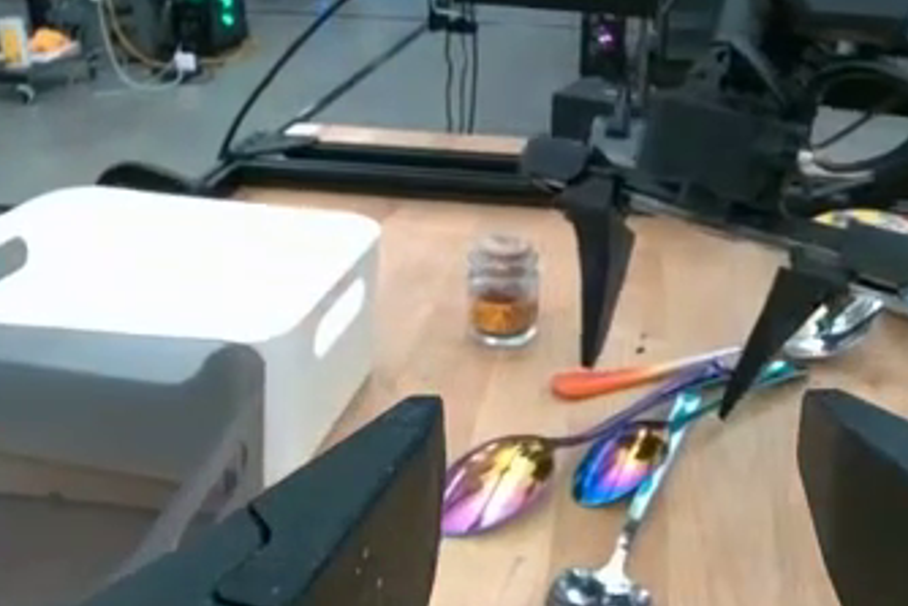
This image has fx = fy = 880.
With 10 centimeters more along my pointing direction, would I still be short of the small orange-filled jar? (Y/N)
Y
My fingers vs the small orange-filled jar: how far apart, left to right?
2.7 centimeters to the left
